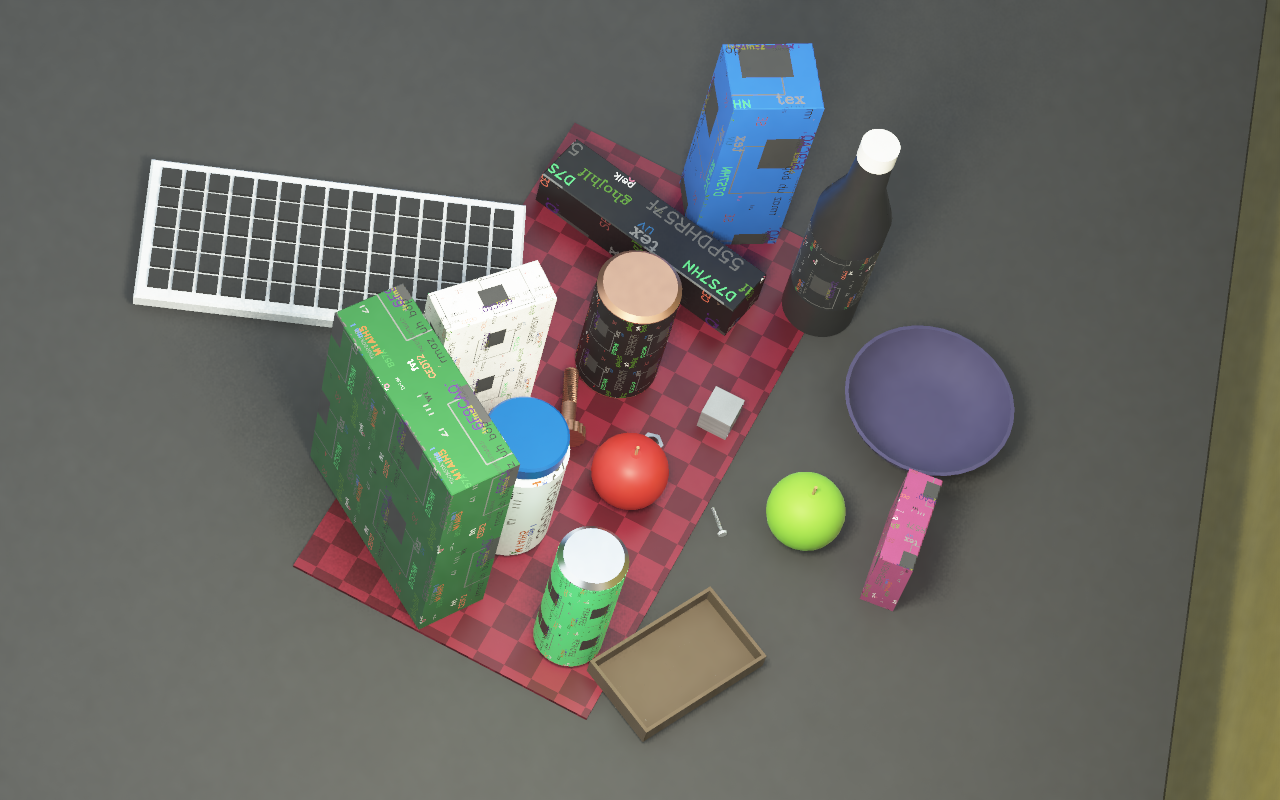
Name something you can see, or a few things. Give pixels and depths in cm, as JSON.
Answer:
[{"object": "box", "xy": [412, 455], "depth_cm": 251.1}]

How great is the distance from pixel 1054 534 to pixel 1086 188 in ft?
1.10

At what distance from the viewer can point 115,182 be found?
9.230 ft

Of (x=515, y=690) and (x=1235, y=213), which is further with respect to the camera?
(x=1235, y=213)

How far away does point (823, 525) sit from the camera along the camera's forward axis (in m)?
2.71

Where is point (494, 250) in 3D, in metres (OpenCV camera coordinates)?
(-0.116, -0.119, 2.816)

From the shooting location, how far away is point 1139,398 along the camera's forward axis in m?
2.87

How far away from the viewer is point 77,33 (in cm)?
287.9

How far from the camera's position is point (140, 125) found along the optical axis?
2.84 metres

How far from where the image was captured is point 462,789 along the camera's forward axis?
259.9 centimetres

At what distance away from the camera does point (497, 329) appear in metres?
2.62

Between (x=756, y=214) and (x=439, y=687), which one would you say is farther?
(x=756, y=214)

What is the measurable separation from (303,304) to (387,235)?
0.09 meters

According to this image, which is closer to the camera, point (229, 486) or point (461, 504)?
point (461, 504)

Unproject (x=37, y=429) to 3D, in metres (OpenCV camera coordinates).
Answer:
(-0.458, 0.022, 2.691)

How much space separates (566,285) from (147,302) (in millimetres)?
334

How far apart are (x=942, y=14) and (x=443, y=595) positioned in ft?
2.46

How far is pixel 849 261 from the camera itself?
9.016 ft
